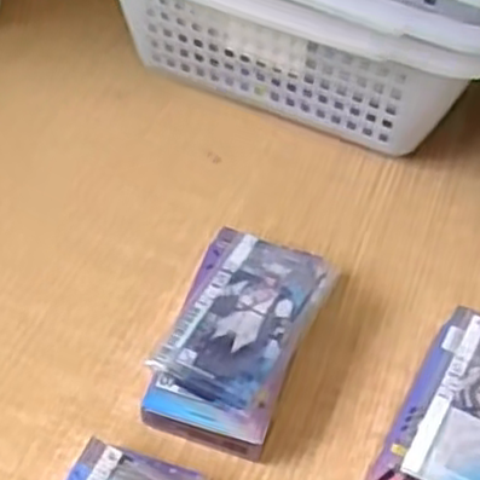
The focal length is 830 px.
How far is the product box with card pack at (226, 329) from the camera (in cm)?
42.7
